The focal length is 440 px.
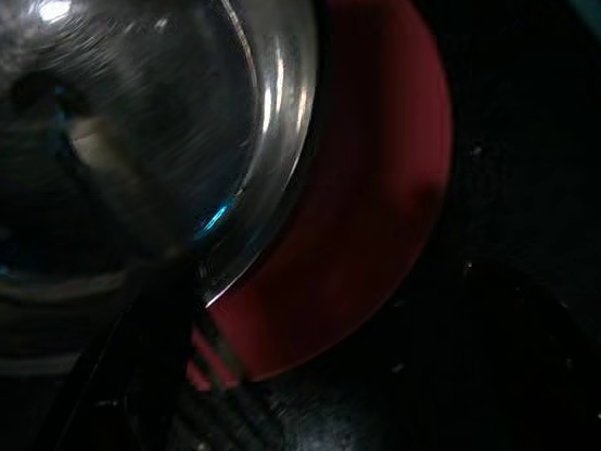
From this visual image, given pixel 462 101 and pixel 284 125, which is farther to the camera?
pixel 462 101

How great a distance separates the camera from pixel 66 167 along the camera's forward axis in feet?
0.458

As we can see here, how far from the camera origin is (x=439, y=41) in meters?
0.189

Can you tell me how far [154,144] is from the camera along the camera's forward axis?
0.480ft

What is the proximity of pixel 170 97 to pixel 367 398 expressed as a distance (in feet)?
0.417

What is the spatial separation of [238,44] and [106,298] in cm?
8.9

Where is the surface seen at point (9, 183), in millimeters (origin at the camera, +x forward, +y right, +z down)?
(142, -94, -14)

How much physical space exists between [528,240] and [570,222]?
18 millimetres

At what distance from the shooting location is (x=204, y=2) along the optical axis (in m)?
0.139

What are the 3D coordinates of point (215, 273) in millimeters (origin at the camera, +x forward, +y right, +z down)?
(121, -23, 13)

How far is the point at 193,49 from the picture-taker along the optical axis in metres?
0.144

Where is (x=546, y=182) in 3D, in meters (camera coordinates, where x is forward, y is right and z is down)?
(0.175, 0.098, -0.017)

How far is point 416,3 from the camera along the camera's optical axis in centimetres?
19.3

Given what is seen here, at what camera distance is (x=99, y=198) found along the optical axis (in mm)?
139

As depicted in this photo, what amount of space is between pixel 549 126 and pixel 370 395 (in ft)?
0.424

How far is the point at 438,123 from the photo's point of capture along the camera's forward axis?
0.170 metres

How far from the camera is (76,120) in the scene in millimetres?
141

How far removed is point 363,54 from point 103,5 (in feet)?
0.316

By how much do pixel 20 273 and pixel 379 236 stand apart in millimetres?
121
